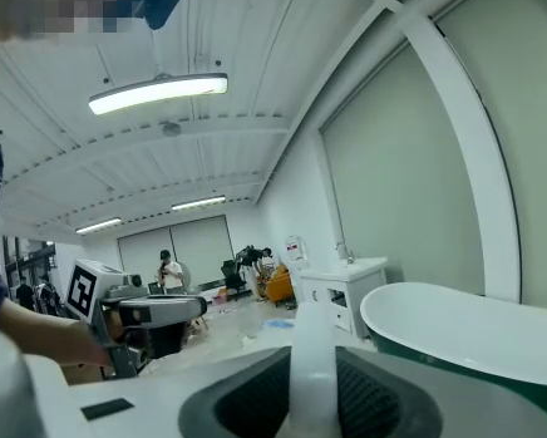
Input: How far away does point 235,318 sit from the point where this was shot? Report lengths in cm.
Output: Close to 340.6cm.
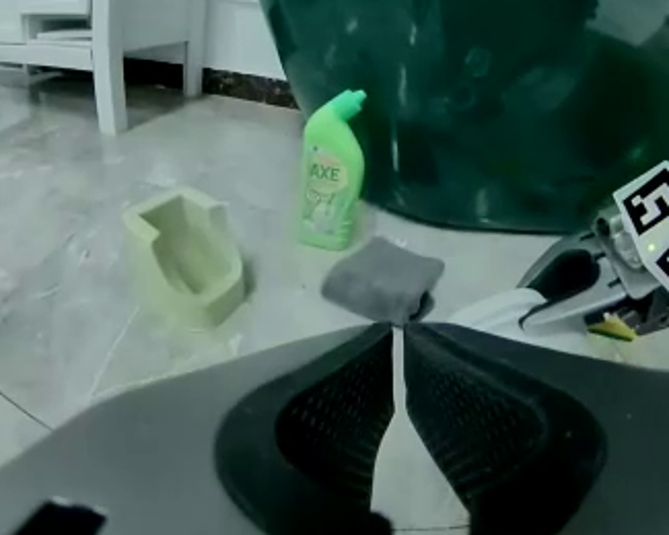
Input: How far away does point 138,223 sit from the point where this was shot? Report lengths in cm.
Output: Close to 29.8cm.
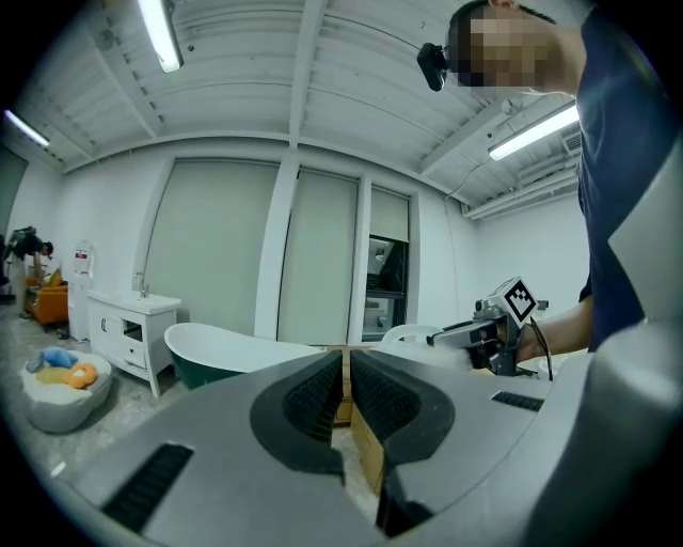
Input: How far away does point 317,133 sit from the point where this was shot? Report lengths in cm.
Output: Close to 148.9cm.
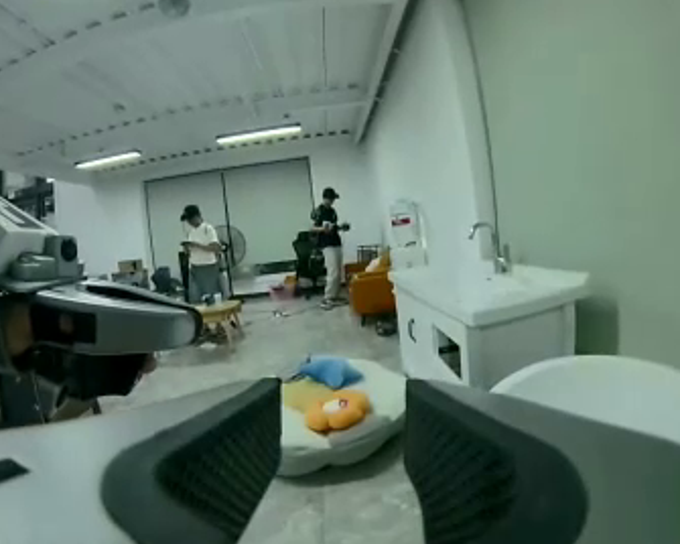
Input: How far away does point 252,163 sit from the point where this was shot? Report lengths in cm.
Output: Close to 467.4cm.
